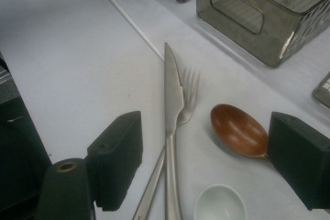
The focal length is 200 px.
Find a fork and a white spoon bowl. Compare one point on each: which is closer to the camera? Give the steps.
Fork: at (190, 86), depth ≈ 24.0 cm
White spoon bowl: at (221, 204), depth ≈ 16.3 cm
Depths: 16.3 < 24.0
Answer: white spoon bowl
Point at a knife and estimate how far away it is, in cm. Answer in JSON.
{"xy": [172, 92], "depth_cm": 21.7}
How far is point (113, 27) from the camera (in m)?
0.30
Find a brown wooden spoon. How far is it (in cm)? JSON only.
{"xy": [237, 131], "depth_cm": 19.0}
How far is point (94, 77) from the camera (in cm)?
25.3
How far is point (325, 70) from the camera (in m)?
0.25
